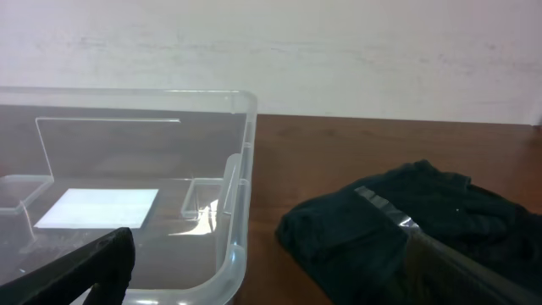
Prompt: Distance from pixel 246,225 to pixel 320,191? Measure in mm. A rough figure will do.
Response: 250

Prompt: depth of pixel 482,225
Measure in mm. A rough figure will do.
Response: 229

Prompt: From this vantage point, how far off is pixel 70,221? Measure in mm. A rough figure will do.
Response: 316

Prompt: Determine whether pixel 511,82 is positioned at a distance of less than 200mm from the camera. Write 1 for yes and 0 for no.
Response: 0

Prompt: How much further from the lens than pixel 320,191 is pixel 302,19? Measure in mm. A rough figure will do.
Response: 115

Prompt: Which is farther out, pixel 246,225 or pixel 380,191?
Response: pixel 380,191

